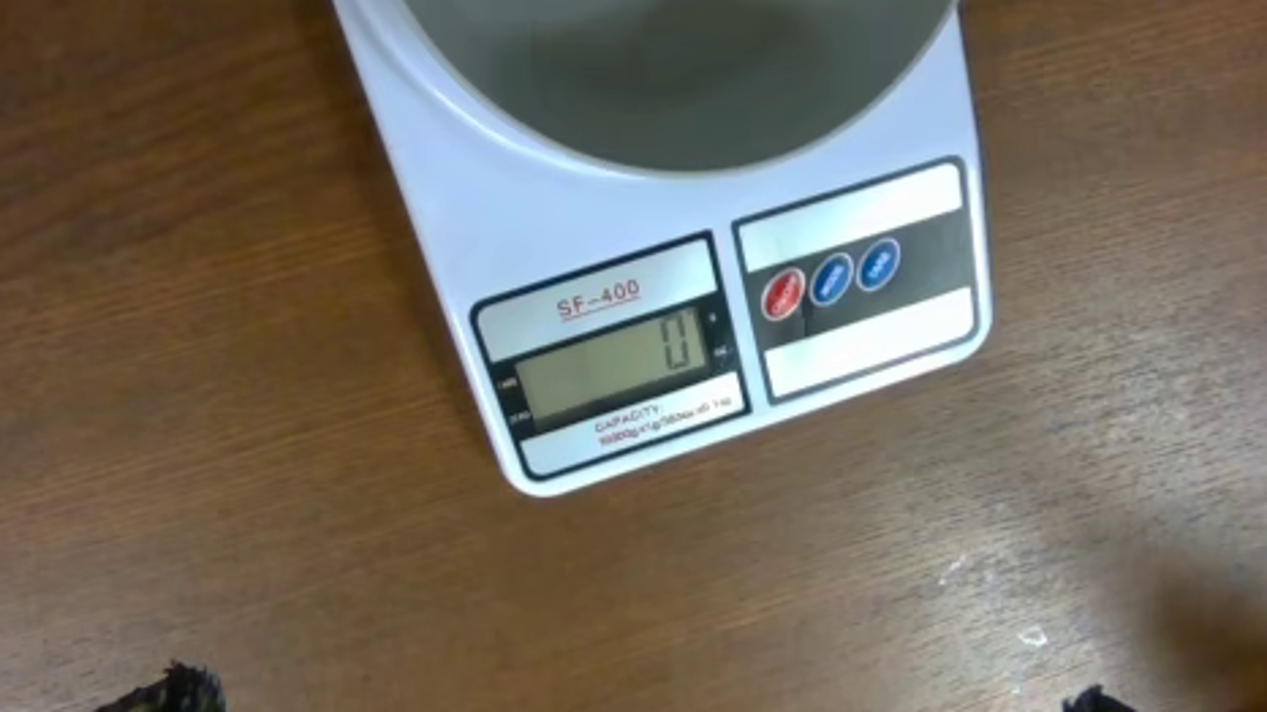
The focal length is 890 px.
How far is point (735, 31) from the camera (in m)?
0.204
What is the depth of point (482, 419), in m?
0.262
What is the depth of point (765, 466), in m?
0.283
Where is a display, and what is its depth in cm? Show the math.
Pixel: (637, 357)
Opposite edges: (526, 391), (703, 338)
Size in pixels = sqrt((703 - 526)^2 + (391 - 338)^2) = 185 px
Physical size ≈ 5.1 cm
Distance from the camera = focal length * physical size / size in pixels = 890 * 5.1 / 185 = 24.5 cm
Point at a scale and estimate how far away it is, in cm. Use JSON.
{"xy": [672, 99], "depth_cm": 20.2}
